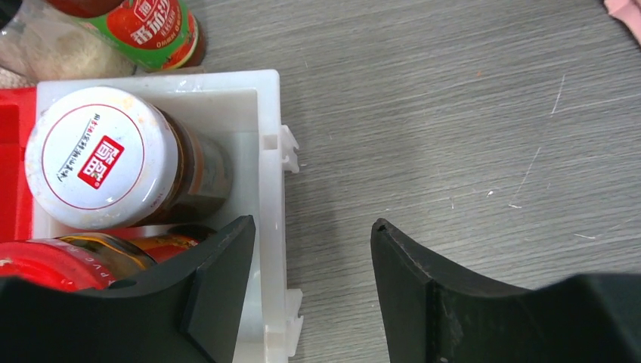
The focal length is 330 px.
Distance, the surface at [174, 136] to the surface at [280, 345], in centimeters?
10.3 centimeters

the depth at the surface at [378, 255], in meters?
0.132 meters

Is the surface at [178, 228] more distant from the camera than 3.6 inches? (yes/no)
yes

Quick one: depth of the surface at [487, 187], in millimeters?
218 millimeters

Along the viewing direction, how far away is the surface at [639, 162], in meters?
0.212 meters

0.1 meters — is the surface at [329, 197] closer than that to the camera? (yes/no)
no

